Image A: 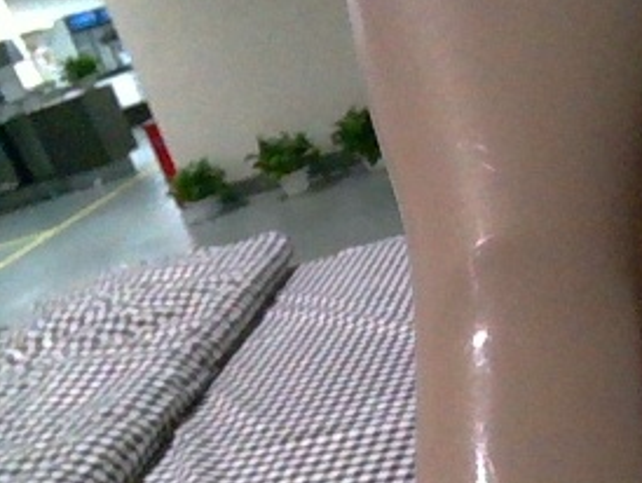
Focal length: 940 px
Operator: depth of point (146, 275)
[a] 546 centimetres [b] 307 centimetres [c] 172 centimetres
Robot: [c] 172 centimetres
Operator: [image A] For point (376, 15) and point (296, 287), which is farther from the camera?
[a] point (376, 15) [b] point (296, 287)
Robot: [b] point (296, 287)
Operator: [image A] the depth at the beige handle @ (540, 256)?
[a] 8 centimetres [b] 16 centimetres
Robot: [a] 8 centimetres
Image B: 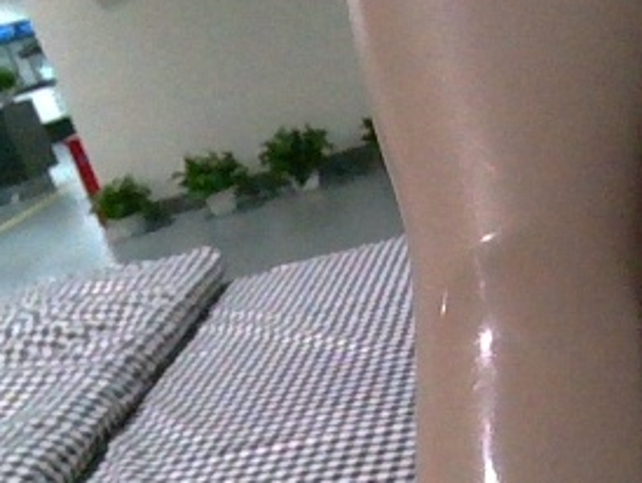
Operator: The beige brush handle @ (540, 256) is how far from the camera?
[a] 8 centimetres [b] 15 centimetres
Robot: [a] 8 centimetres
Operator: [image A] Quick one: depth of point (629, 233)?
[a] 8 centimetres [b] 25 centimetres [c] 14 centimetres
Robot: [a] 8 centimetres
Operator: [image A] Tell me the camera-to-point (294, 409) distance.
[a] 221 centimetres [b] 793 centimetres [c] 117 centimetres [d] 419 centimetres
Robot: [c] 117 centimetres
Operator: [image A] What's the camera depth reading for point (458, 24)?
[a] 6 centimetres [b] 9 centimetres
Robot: [b] 9 centimetres
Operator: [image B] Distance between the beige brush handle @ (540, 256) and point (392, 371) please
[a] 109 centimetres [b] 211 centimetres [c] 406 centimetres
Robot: [a] 109 centimetres
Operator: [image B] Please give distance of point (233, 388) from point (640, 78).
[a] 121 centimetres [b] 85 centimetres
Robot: [a] 121 centimetres
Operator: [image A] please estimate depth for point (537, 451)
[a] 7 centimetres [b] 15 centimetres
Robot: [a] 7 centimetres
